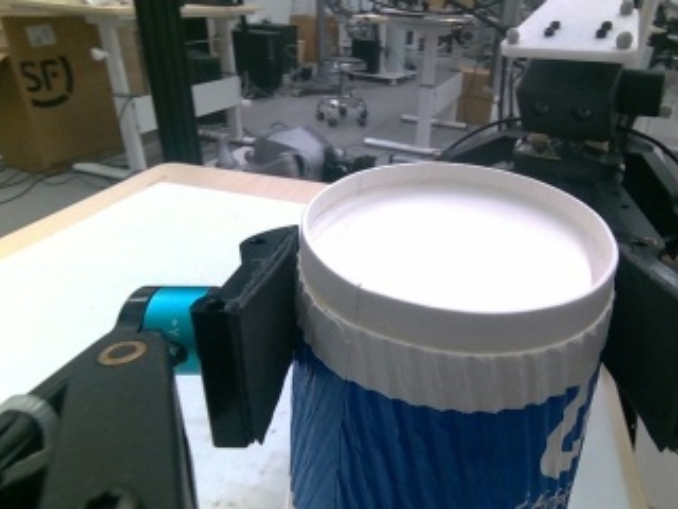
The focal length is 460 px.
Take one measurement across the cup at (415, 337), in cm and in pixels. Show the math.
Actual size ≈ 5.4 cm
Endpoints: (302, 332), (603, 347)
Size in the image = √((603 − 302)² + (347 − 332)²) = 301 px
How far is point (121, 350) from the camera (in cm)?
6.7
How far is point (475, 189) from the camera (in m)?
0.120
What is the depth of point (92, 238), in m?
0.439
